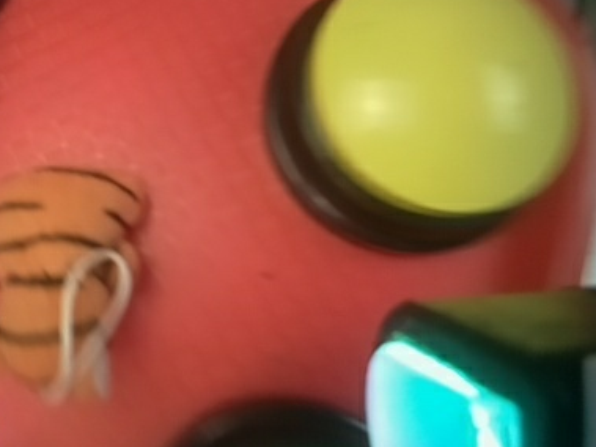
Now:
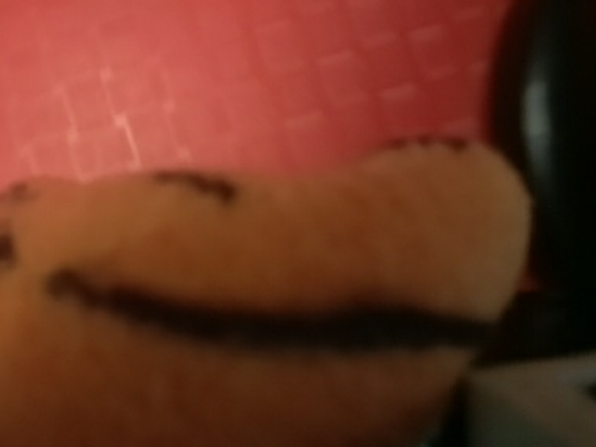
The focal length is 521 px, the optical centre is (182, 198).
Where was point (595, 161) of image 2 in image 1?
[298, 147]
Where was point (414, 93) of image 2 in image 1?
[223, 129]
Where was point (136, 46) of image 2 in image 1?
[77, 127]
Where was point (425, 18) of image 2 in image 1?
[223, 89]
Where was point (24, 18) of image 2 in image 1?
[17, 121]
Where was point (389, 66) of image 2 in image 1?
[208, 117]
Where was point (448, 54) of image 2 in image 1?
[238, 106]
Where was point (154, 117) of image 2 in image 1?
[92, 162]
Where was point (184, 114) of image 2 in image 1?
[107, 158]
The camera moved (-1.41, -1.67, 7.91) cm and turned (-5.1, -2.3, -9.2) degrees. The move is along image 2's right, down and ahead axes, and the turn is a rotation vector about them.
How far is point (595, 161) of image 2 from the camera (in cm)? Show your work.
Match in image 1: (298, 147)
Lens distortion: too large to triangulate
Estimated depth: about 6.7 cm
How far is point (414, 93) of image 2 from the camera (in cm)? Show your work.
Match in image 1: (223, 129)
Lens distortion: small
With the camera's turn undone = (223, 129) rotated by (5.1, 2.3, 9.2) degrees = (259, 90)
Parallax in x = 259 - 414 = -155 px
Pixels from centre = 259 - 182 = 77 px
Depth = (focal length * move right - pixels from centre * move ahead) / parallax = (521 * (-1.41) - 77 * 7.91) / (-155) = (-734.61 - 609.07) / (-155) = -1343.68 / (-155) = 8.7 cm
